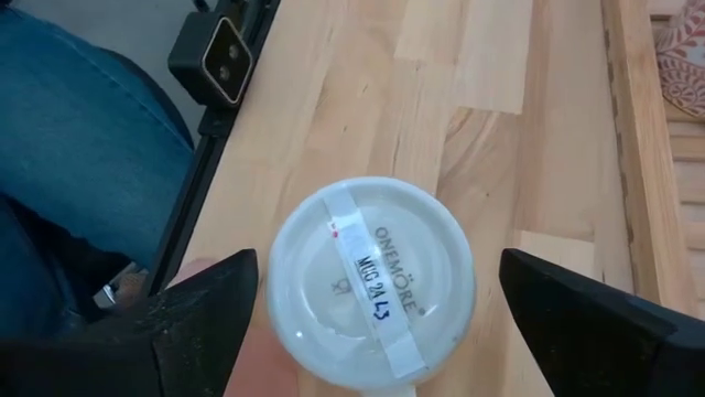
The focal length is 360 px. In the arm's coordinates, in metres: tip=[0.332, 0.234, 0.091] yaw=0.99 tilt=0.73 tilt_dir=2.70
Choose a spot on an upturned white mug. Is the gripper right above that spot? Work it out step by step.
Upturned white mug: pixel (372, 280)
Spot straight below the gripper: (384, 260)
Error right in the picture: about -0.004 m
Error up in the picture: about -0.006 m
Picture right, in the arm's axes = (cos(yaw), sin(yaw)) = (cos(0.99), sin(0.99)) = (0.549, 0.836)
Picture up, in the arm's axes = (-sin(yaw), cos(yaw)) = (-0.836, 0.549)
Move = error right * picture right + error up * picture up = -0.004 * (0.549, 0.836) + (-0.006) * (-0.836, 0.549) = (0.003, -0.007) m
Goal = tip + move = (0.332, 0.234) + (0.003, -0.007) = (0.335, 0.227) m
Length of the move = sqrt(0.003^2 + (-0.007)^2) = 0.008 m
Lined up (within 0.02 m)? 0.008 < 0.02, so yes
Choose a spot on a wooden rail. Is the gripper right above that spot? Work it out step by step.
Wooden rail: pixel (632, 143)
Spot straight below the gripper: (384, 260)
Error right in the picture: about 0.142 m
Error up in the picture: about 0.081 m
Picture right, in the arm's axes = (cos(yaw), sin(yaw)) = (cos(0.99), sin(0.99)) = (0.549, 0.836)
Picture up, in the arm's axes = (-sin(yaw), cos(yaw)) = (-0.836, 0.549)
Move = error right * picture right + error up * picture up = 0.142 * (0.549, 0.836) + 0.081 * (-0.836, 0.549) = (0.010, 0.163) m
Goal = tip + move = (0.332, 0.234) + (0.010, 0.163) = (0.342, 0.397) m
Length of the move = sqrt(0.010^2 + 0.163^2) = 0.163 m
Lined up (within 0.02 m)? 0.163 >= 0.02, so no
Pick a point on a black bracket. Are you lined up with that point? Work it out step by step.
Black bracket: pixel (226, 50)
Spot straight below the gripper: (384, 260)
Error right in the picture: about -0.100 m
Error up in the picture: about 0.153 m
Picture right, in the arm's axes = (cos(yaw), sin(yaw)) = (cos(0.99), sin(0.99)) = (0.549, 0.836)
Picture up, in the arm's axes = (-sin(yaw), cos(yaw)) = (-0.836, 0.549)
Move = error right * picture right + error up * picture up = -0.100 * (0.549, 0.836) + 0.153 * (-0.836, 0.549) = (-0.183, 0.000) m
Goal = tip + move = (0.332, 0.234) + (-0.183, 0.000) = (0.149, 0.234) m
Length of the move = sqrt((-0.183)^2 + 0.000^2) = 0.183 m
Lined up (within 0.02 m)? 0.183 >= 0.02, so no
